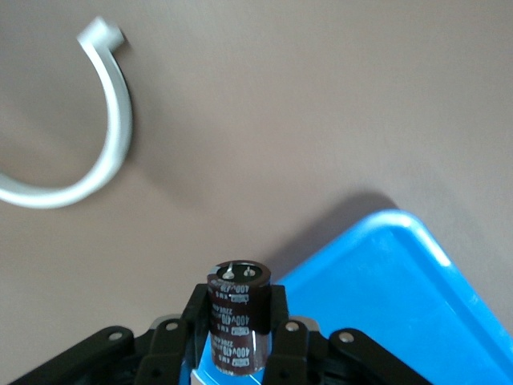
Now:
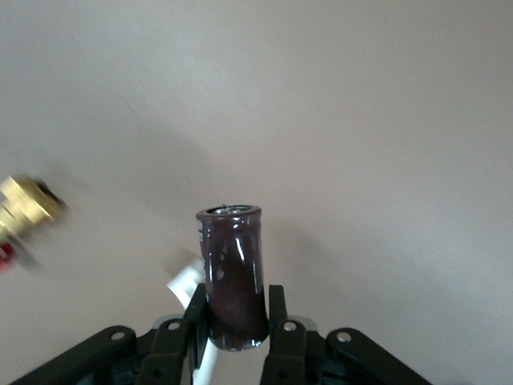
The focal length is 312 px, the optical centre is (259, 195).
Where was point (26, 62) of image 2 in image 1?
out of view
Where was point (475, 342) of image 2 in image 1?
[384, 147]
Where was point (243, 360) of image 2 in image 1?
[158, 150]
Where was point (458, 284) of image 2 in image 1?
[375, 84]
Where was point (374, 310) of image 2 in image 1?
[291, 106]
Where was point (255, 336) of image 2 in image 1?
moved
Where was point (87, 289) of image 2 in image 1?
out of view
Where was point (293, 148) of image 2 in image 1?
out of view
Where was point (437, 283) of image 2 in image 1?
[355, 81]
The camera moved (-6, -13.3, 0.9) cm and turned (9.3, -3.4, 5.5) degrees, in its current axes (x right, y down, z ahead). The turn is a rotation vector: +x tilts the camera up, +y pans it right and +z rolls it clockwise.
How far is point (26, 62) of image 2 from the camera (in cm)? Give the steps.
In image 1: out of view, so can't triangulate
Depth ~ 25.1 cm
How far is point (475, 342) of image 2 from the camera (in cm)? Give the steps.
In image 1: (384, 147)
Lens distortion: small
Corrected for the turn = (384, 147) rotated by (-9.3, 3.4, -5.5) degrees = (401, 185)
Shift in y = 185 - 342 = -157 px
Pixels from centre = 185 - 195 = -10 px
Depth = (focal length * move down - pixels from centre * move ahead) / shift = (312 * (-13.3) - (-10) * 0.9) / (-157) = (-4149.6 - (-9)) / (-157) = -4140.6 / (-157) = 26.4 cm
